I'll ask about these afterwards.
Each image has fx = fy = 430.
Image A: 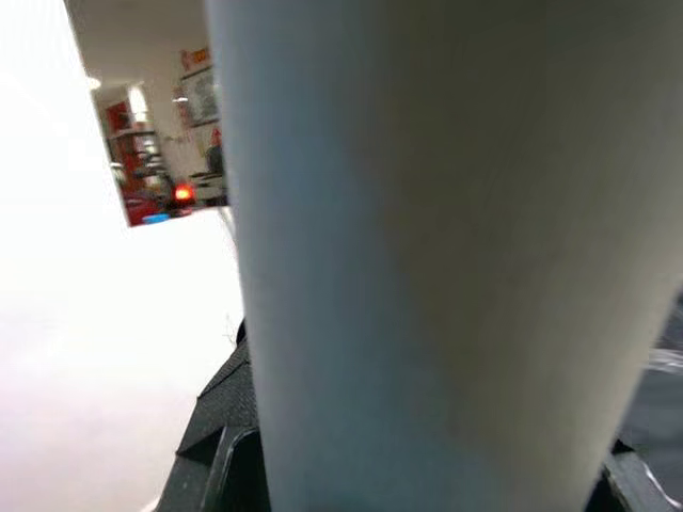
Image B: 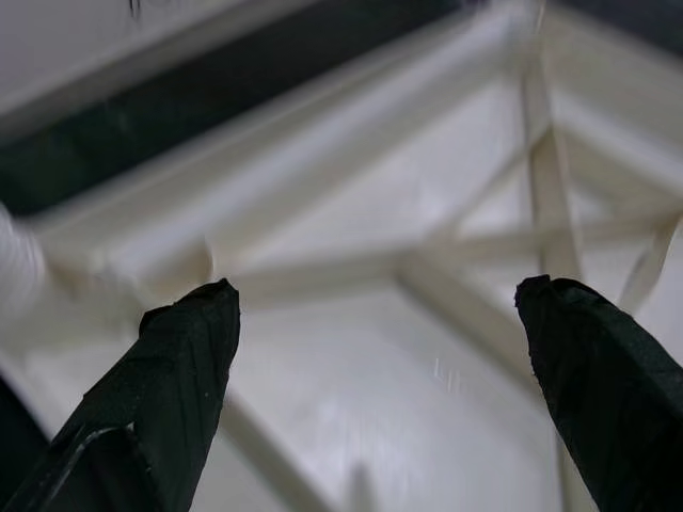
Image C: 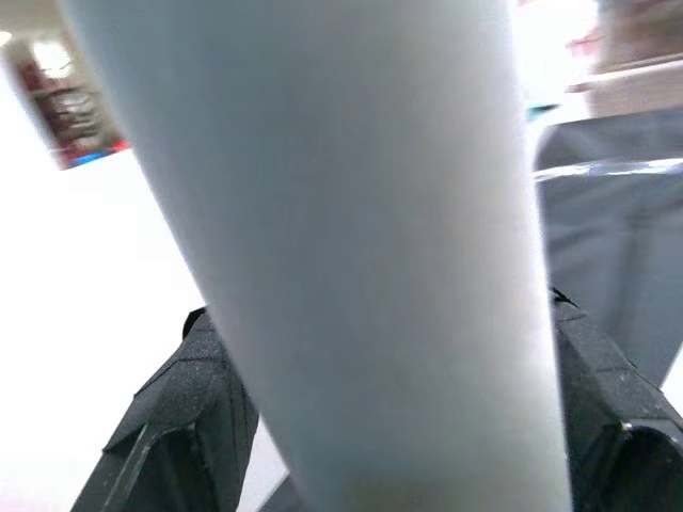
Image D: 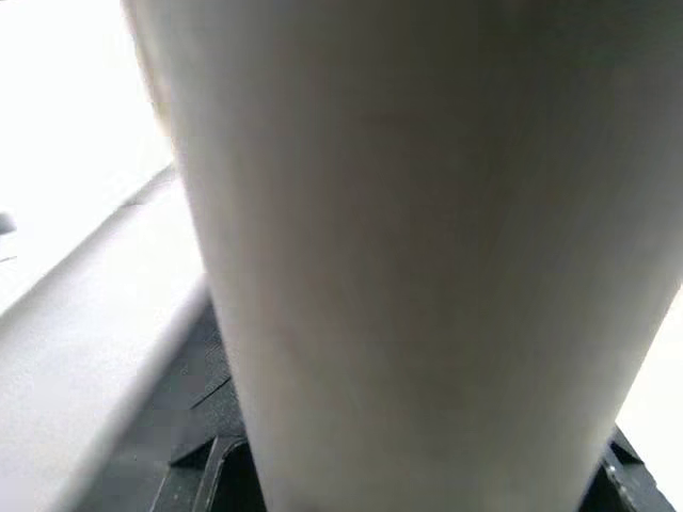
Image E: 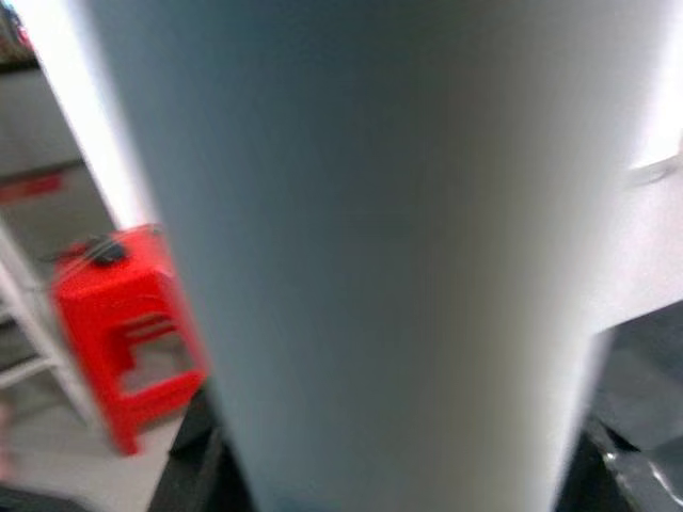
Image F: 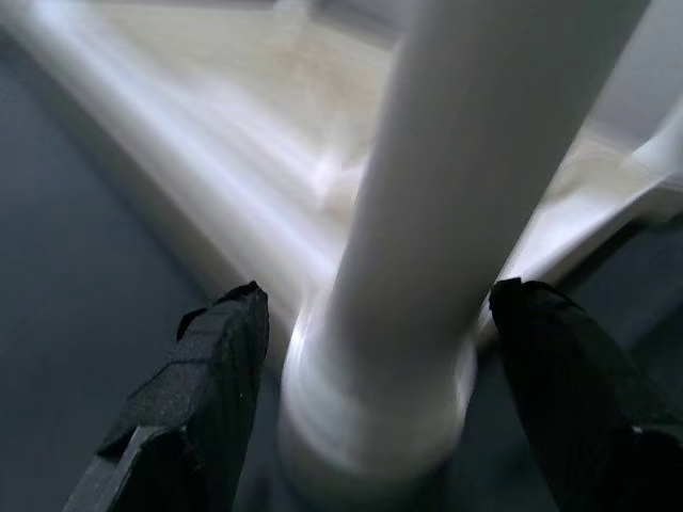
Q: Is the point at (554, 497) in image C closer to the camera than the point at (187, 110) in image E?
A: No
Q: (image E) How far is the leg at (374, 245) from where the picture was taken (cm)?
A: 4.2 centimeters
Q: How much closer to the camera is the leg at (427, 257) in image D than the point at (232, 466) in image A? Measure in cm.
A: 2.2 centimeters
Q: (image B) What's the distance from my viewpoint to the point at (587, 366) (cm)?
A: 7.5 centimeters
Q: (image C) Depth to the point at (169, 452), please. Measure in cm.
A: 5.9 centimeters
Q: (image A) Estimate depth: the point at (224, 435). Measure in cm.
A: 6.4 centimeters
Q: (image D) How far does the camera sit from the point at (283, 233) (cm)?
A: 4.3 centimeters
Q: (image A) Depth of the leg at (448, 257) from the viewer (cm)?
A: 4.2 centimeters
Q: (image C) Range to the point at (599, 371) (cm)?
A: 6.3 centimeters
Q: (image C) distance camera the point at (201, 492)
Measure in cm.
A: 6.3 centimeters
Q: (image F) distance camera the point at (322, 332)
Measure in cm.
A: 10.7 centimeters
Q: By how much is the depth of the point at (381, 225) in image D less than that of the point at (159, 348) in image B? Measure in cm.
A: 3.1 centimeters
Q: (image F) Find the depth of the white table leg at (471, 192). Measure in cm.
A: 7.1 centimeters
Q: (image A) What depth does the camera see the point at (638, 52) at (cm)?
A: 3.7 centimeters
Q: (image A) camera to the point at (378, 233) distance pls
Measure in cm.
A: 4.3 centimeters
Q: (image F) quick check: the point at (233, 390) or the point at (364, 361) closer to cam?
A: The point at (233, 390)
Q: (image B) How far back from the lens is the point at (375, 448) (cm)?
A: 18.2 centimeters
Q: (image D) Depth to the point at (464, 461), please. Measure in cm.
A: 5.4 centimeters
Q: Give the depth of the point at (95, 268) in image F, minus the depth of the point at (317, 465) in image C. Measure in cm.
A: 13.0 centimeters
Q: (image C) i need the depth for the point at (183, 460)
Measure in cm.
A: 6.1 centimeters
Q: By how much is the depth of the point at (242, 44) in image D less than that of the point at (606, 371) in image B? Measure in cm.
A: 3.4 centimeters
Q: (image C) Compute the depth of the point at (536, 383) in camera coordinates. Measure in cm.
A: 5.7 centimeters
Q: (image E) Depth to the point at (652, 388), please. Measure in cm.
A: 25.7 centimeters
